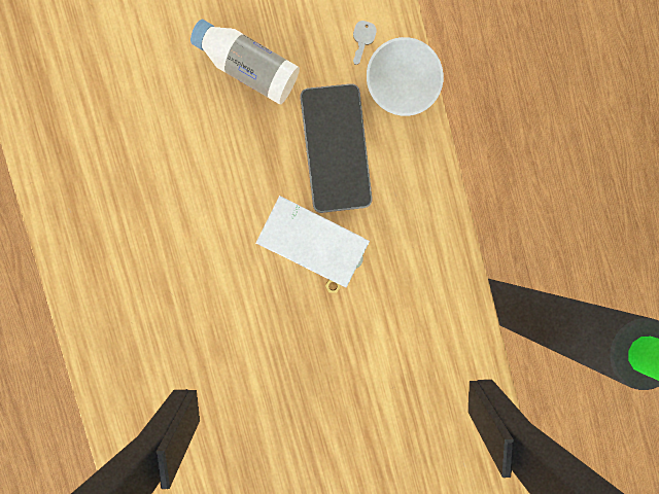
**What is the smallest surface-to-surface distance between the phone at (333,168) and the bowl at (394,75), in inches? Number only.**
0.6

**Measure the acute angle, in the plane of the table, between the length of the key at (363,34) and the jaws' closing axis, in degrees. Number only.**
72

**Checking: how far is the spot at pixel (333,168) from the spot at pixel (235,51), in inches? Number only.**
6.5

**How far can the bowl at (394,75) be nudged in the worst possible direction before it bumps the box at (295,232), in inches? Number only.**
5.9

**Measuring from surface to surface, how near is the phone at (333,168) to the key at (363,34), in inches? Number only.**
1.0

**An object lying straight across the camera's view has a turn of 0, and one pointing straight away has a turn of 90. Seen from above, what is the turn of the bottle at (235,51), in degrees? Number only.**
30

